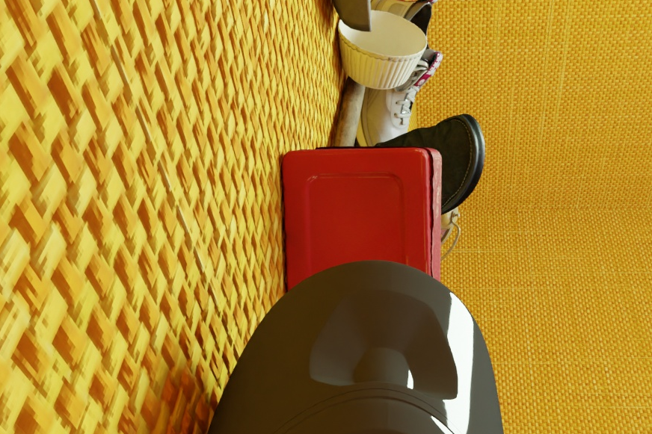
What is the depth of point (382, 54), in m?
0.86
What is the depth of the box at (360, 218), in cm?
60.0
